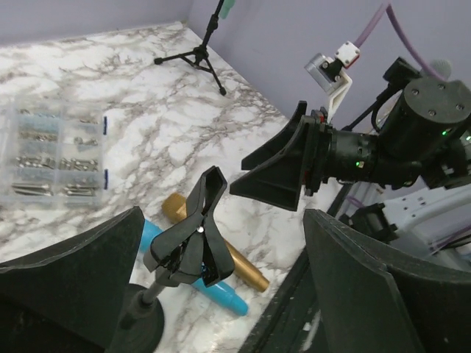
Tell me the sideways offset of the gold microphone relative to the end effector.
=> 10 cm left.
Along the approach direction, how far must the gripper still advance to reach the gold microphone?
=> 20 cm.
